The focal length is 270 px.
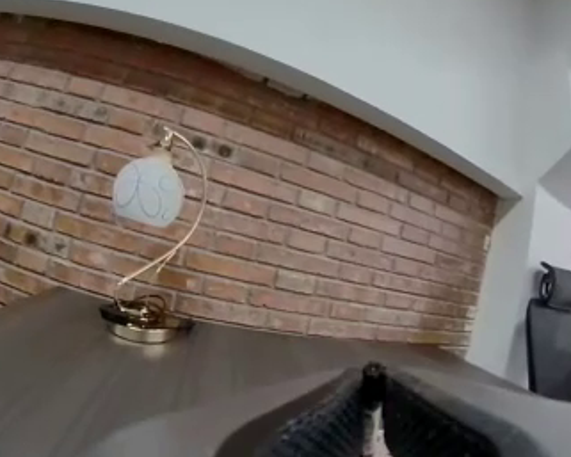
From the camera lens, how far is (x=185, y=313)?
683 mm

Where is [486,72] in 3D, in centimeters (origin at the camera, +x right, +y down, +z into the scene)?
(72.8, -62.9, 75.4)

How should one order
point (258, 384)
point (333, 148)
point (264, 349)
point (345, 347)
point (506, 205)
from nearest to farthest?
point (258, 384), point (264, 349), point (345, 347), point (333, 148), point (506, 205)

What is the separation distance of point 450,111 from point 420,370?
791 millimetres

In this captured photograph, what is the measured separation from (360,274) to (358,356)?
247 mm

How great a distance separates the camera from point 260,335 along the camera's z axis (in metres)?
0.671

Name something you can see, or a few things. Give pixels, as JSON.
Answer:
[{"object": "pen", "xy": [367, 416]}]

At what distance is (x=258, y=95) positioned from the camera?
2.397 feet

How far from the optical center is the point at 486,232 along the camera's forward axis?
2.912 ft

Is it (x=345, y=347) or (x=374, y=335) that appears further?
(x=374, y=335)

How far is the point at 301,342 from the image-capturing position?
2.204ft

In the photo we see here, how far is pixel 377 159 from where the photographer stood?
0.796 m

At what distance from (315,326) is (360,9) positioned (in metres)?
0.945

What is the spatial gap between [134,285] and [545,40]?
2016 mm

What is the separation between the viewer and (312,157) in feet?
2.486

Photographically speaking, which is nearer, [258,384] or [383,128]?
[258,384]

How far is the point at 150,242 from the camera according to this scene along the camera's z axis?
2.212 feet

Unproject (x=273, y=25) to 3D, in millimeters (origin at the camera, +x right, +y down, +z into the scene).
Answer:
(-57, -506, 600)
